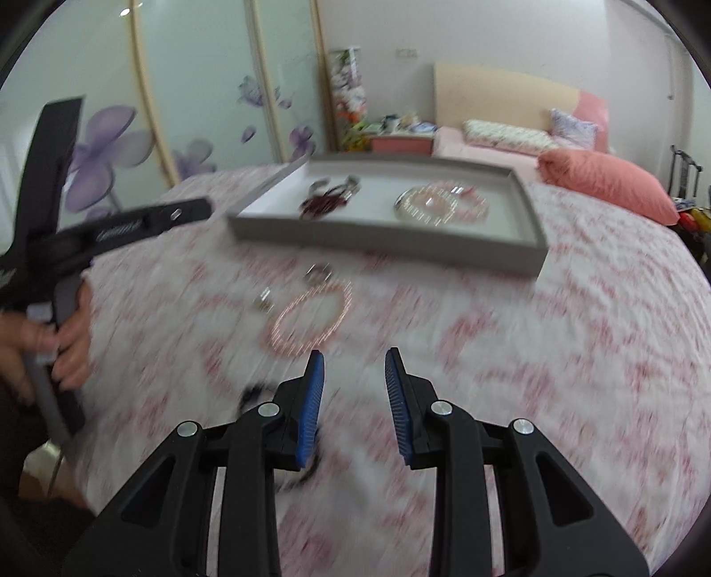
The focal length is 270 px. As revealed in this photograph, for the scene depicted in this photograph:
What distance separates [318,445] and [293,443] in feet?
0.255

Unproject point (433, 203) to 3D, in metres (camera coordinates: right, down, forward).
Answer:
(0.090, -0.097, 0.296)

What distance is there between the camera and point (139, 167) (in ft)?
2.222

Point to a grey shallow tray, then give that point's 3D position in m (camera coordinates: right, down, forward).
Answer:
(382, 237), at (0.023, -0.042, 0.227)

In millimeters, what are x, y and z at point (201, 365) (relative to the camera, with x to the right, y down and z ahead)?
(-115, 58, 177)

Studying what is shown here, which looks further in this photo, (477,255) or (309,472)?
(477,255)

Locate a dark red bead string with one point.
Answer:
(323,204)

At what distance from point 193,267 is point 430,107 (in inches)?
86.41

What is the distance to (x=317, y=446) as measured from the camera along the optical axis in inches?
5.20

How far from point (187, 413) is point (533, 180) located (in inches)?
58.73

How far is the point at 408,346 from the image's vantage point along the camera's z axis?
0.175m

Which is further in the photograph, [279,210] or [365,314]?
[279,210]

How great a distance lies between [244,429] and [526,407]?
151 millimetres

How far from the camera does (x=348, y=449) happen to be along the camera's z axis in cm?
12.9

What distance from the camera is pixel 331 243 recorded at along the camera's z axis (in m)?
0.252

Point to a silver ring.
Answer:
[317, 272]

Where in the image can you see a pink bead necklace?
(312,317)

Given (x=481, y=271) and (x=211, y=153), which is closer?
(x=481, y=271)

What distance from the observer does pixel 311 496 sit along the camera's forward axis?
11.0 centimetres

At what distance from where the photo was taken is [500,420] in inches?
5.01

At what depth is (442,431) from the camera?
0.069m
